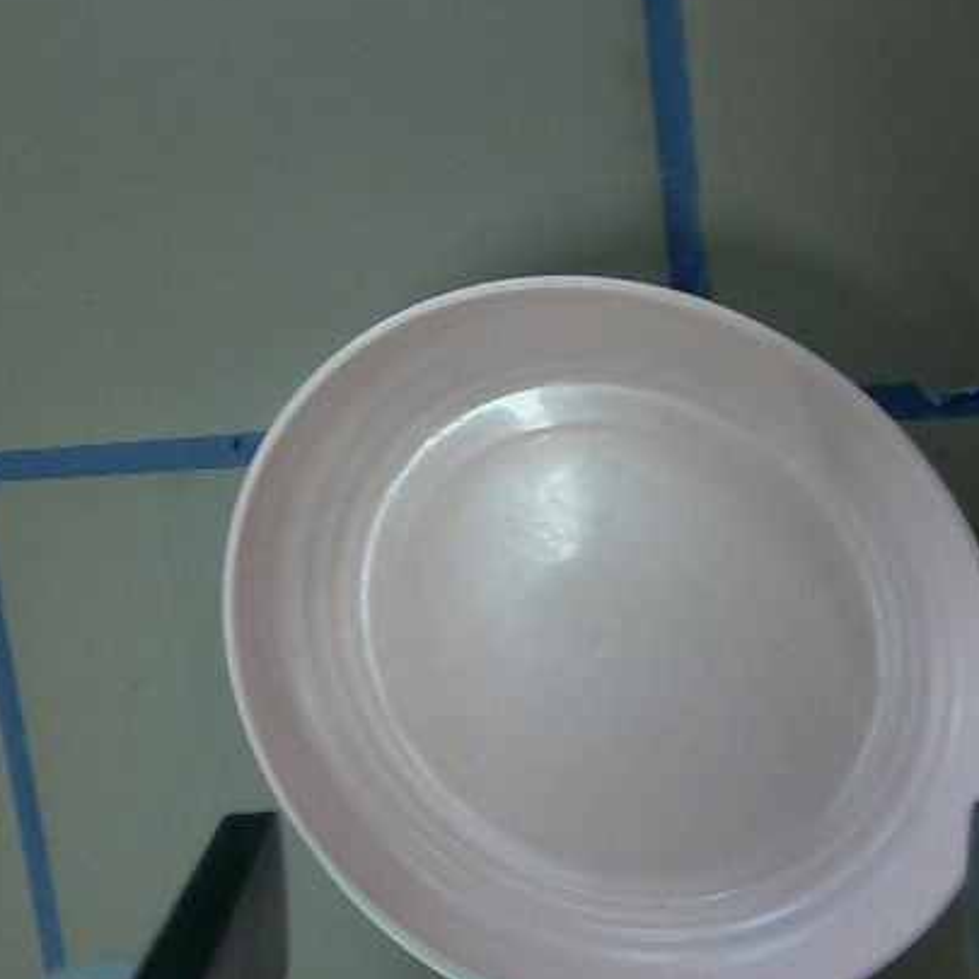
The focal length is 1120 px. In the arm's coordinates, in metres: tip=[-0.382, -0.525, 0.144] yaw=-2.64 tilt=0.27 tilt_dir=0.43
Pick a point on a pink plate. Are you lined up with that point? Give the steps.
Pink plate: pixel (612, 620)
Where the gripper would land: (728, 592)
Error right in the picture: about -0.033 m
Error up in the picture: about -0.010 m
Picture right, in the arm's axes = (cos(yaw), sin(yaw)) = (cos(-2.64), sin(-2.64)) = (-0.877, -0.481)
Picture up, in the arm's axes = (-sin(yaw), cos(yaw)) = (0.481, -0.877)
Move = error right * picture right + error up * picture up = -0.033 * (-0.877, -0.481) + (-0.010) * (0.481, -0.877) = (0.024, 0.025) m
Target = tip + move = (-0.382, -0.525) + (0.024, 0.025) = (-0.358, -0.500) m
Length of the move = sqrt(0.024^2 + 0.025^2) = 0.035 m
Lined up (within 0.02 m)? 0.035 >= 0.02, so no
